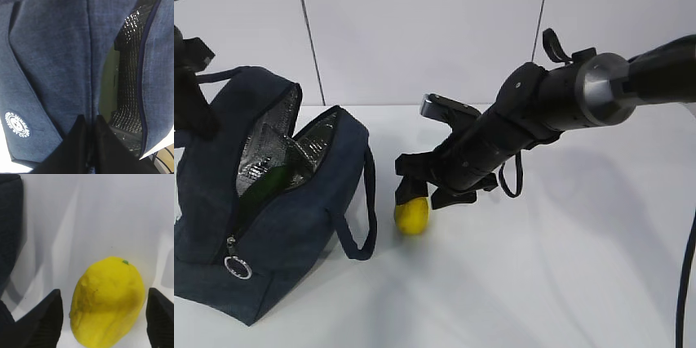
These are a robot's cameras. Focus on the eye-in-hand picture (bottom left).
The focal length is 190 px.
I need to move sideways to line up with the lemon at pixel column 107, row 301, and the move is 0.3 cm to the right.
